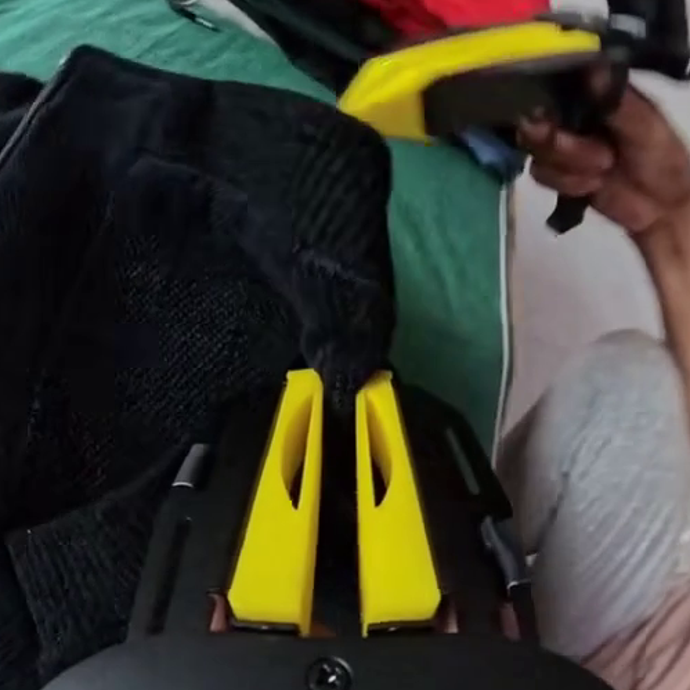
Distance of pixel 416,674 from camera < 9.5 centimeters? yes
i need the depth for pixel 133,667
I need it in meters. ~0.040 meters
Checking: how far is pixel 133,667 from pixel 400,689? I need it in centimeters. ~4.0 centimeters
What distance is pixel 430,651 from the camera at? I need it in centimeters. ~4.5 centimeters
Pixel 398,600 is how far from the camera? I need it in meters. ~0.060 meters
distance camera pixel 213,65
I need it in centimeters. ~43.0 centimeters
